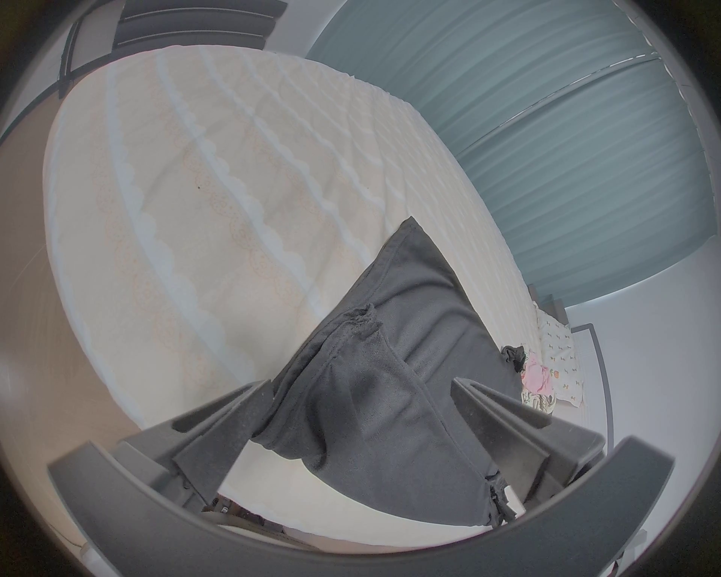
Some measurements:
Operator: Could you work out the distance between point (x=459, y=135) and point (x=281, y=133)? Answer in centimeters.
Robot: My estimate is 150.1 cm.
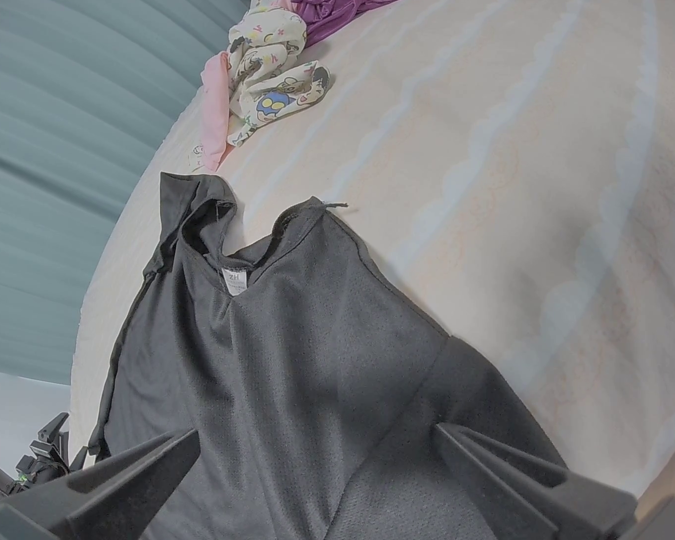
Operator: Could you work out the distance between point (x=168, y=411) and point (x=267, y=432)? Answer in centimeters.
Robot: My estimate is 14.8 cm.
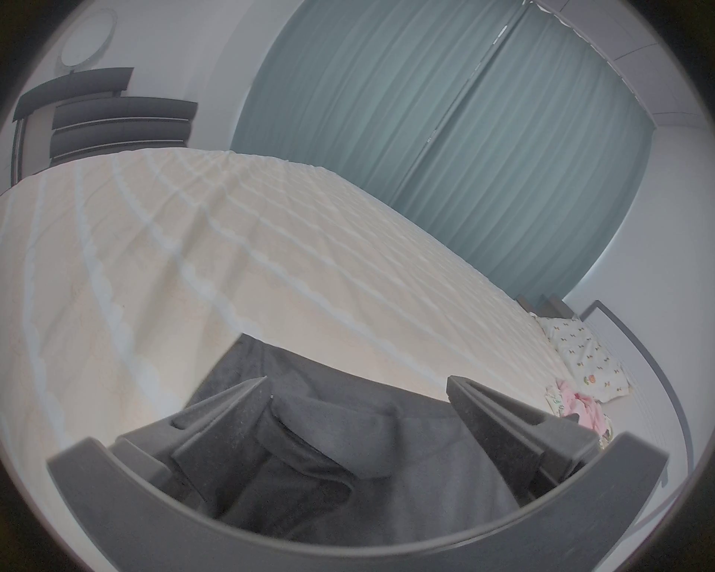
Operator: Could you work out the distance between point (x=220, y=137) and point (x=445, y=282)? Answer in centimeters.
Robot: My estimate is 226.9 cm.
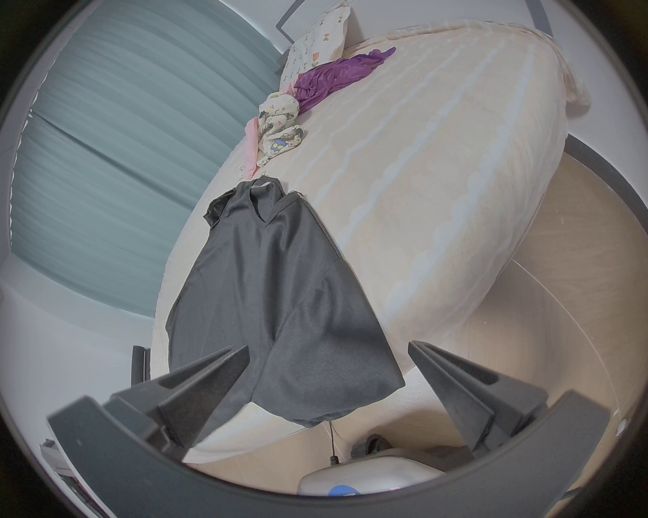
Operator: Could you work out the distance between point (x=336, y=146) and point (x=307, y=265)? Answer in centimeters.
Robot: My estimate is 19.1 cm.
